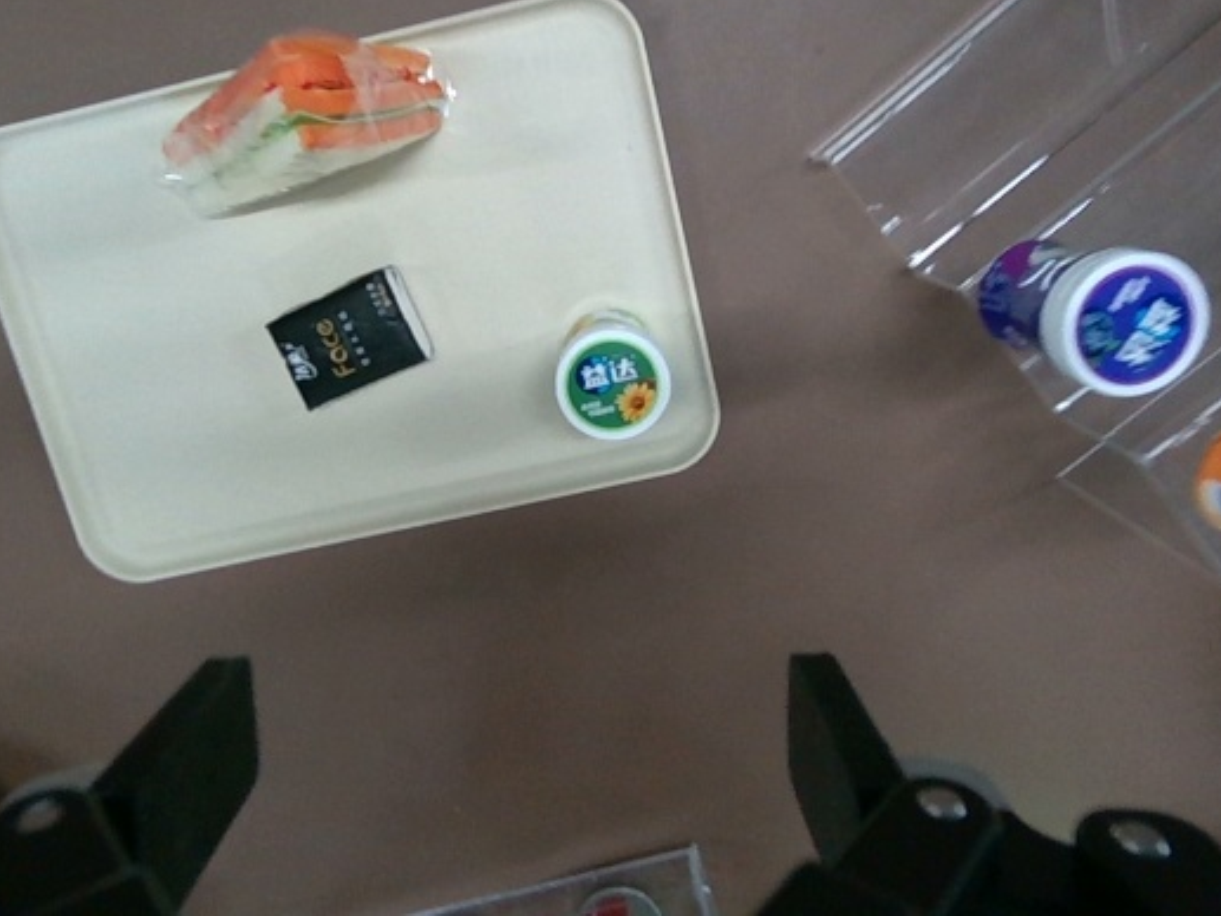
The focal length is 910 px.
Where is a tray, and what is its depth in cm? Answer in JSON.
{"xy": [105, 397], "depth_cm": 52.4}
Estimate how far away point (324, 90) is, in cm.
39.8
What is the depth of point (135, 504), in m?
0.536
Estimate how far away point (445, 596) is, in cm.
54.3
